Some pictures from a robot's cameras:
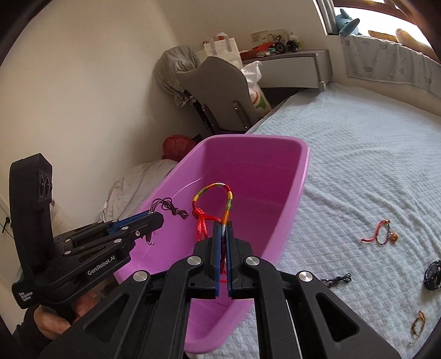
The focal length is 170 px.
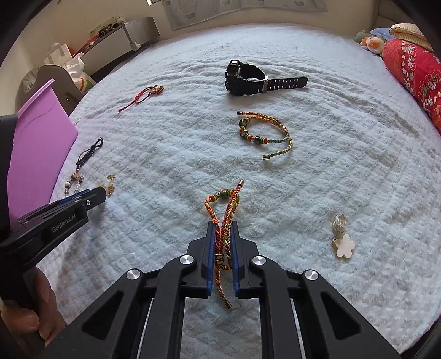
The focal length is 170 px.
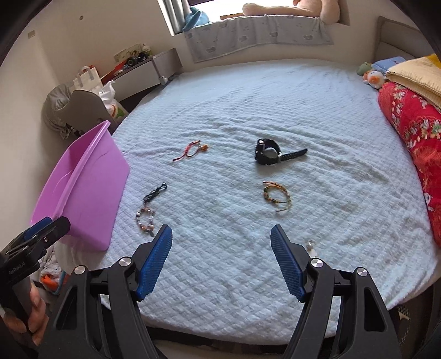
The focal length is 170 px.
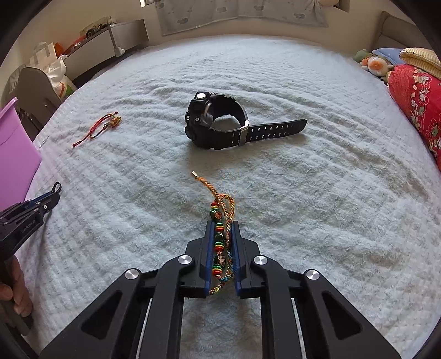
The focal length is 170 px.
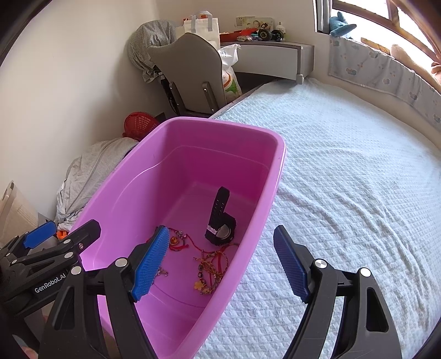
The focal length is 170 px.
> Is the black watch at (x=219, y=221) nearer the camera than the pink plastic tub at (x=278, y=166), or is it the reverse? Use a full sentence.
Between the black watch at (x=219, y=221) and the pink plastic tub at (x=278, y=166), the lens is nearest to the pink plastic tub.
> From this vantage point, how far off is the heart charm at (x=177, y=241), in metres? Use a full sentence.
The heart charm at (x=177, y=241) has a depth from the camera of 0.353 m.
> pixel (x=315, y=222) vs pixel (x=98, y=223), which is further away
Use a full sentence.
Between pixel (x=315, y=222) and pixel (x=98, y=223), the one lying at greater depth is pixel (x=315, y=222).
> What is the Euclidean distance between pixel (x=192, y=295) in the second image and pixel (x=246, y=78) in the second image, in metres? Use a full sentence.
The distance from pixel (x=192, y=295) in the second image to pixel (x=246, y=78) in the second image is 0.301 m.
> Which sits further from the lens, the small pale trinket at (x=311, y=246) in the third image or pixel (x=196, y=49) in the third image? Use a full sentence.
Between the small pale trinket at (x=311, y=246) in the third image and pixel (x=196, y=49) in the third image, the one that lies farther from the camera is pixel (x=196, y=49) in the third image.
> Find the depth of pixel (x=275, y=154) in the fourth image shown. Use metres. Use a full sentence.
The depth of pixel (x=275, y=154) in the fourth image shown is 0.158 m.
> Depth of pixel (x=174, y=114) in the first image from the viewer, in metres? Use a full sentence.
Along the camera's viewing axis, pixel (x=174, y=114) in the first image is 1.235 m out.
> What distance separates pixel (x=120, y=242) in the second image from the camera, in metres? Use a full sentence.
Pixel (x=120, y=242) in the second image is at a depth of 0.143 m.
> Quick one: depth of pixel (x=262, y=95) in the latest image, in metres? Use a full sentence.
Pixel (x=262, y=95) in the latest image lies at roughly 0.719 m from the camera.
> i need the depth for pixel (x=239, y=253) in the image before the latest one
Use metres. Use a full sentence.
Measured from the camera, pixel (x=239, y=253) in the image before the latest one is 0.087 m away.
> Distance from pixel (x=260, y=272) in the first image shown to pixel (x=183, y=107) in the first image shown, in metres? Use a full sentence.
Taking depth into account, pixel (x=183, y=107) in the first image shown and pixel (x=260, y=272) in the first image shown are 1.409 m apart.
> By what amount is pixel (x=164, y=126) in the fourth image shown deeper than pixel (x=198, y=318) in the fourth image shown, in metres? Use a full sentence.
Relative to pixel (x=198, y=318) in the fourth image shown, pixel (x=164, y=126) in the fourth image shown is further back by 0.110 m.
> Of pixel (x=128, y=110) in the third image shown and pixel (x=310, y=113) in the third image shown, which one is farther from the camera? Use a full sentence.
Looking at pixel (x=310, y=113) in the third image shown and pixel (x=128, y=110) in the third image shown, the one further back is pixel (x=128, y=110) in the third image shown.
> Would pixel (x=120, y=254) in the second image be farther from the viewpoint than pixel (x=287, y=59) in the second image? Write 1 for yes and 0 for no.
0
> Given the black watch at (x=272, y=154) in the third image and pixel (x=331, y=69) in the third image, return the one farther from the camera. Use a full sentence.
Comparing how far the black watch at (x=272, y=154) in the third image and pixel (x=331, y=69) in the third image are from the camera, the farther is pixel (x=331, y=69) in the third image.
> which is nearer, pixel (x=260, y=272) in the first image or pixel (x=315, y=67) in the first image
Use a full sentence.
The nearer to the camera, of pixel (x=260, y=272) in the first image and pixel (x=315, y=67) in the first image, is pixel (x=260, y=272) in the first image.
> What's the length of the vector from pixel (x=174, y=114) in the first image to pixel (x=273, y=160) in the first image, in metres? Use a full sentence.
The real-world distance between pixel (x=174, y=114) in the first image and pixel (x=273, y=160) in the first image is approximately 1.151 m.
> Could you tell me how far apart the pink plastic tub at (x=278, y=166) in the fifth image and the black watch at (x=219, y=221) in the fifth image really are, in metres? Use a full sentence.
Between the pink plastic tub at (x=278, y=166) in the fifth image and the black watch at (x=219, y=221) in the fifth image, the distance is 0.148 m.
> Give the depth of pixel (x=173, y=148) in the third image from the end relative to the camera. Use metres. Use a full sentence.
The distance from the camera to pixel (x=173, y=148) in the third image from the end comes out to 0.513 m.
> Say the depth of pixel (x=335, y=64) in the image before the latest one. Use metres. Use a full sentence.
The estimated depth of pixel (x=335, y=64) in the image before the latest one from the camera is 0.403 m.
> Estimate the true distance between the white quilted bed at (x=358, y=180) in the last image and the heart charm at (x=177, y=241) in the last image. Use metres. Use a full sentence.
The straight-line distance between the white quilted bed at (x=358, y=180) in the last image and the heart charm at (x=177, y=241) in the last image is 0.523 m.
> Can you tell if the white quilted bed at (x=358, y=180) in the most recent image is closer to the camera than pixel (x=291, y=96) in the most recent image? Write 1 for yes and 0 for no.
1
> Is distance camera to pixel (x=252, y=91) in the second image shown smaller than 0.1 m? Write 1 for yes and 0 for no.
0
